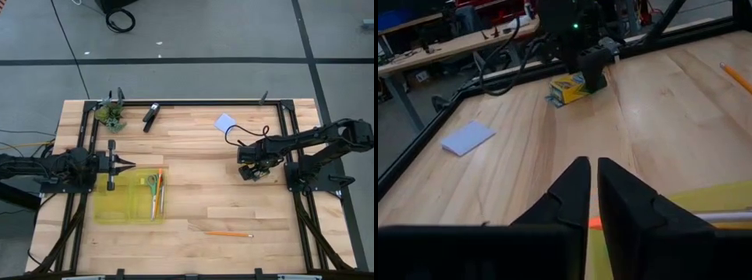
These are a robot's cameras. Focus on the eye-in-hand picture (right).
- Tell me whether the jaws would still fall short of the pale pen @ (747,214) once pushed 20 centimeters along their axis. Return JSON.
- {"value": false}
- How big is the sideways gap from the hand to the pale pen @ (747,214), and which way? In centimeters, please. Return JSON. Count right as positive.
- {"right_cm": 13.9}
